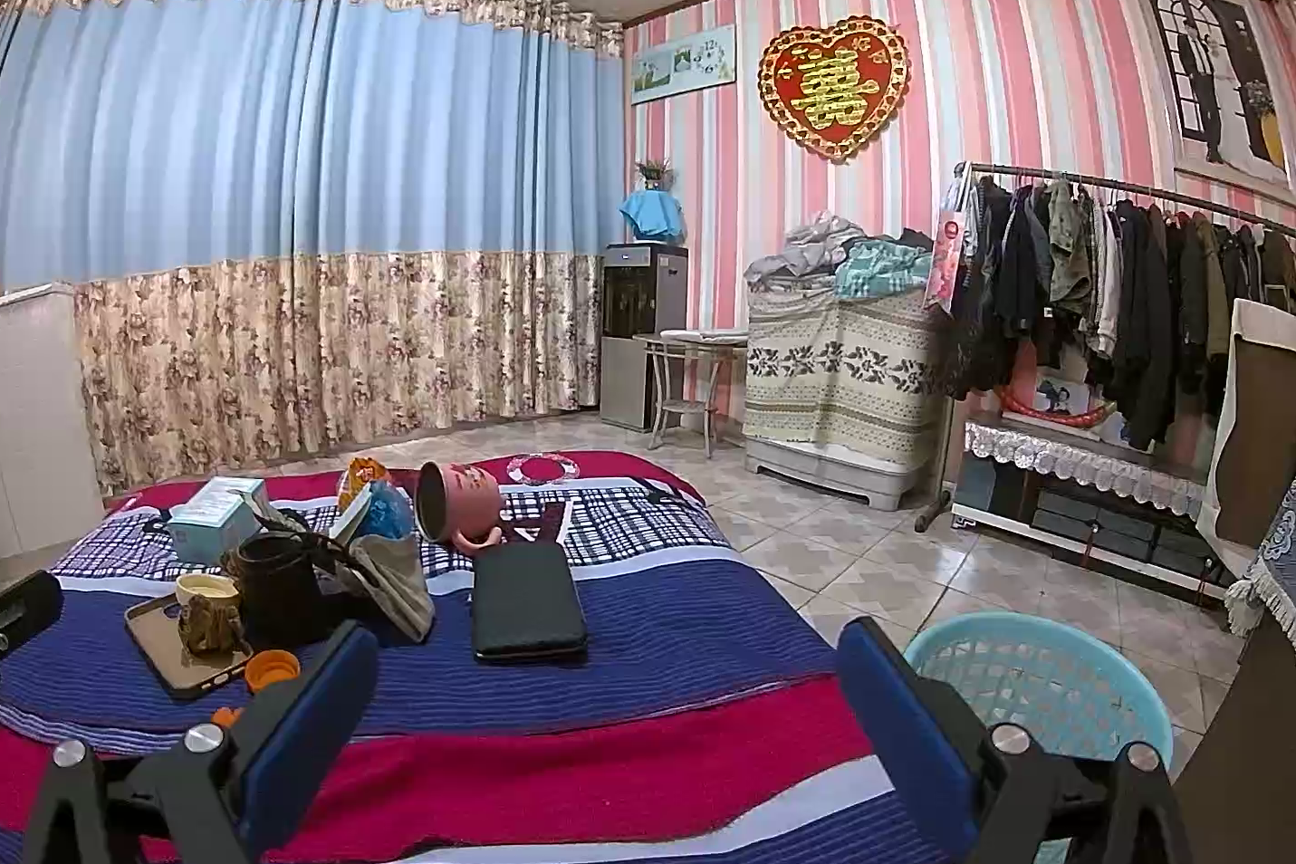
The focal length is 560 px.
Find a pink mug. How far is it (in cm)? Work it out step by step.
Pixel: (458, 498)
Endpoints: (459, 465), (459, 552)
Span in the image = 552 − 465 = 87 px
Actual span ≈ 8.3 cm
Distance from the camera = focal length × actual span / span in the image = 560 × 8.3 / 87 = 53.4 cm
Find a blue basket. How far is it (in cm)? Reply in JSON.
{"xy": [1037, 675], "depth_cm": 36.3}
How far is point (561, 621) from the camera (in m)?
0.387
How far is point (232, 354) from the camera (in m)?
2.017
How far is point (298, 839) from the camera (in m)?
0.195
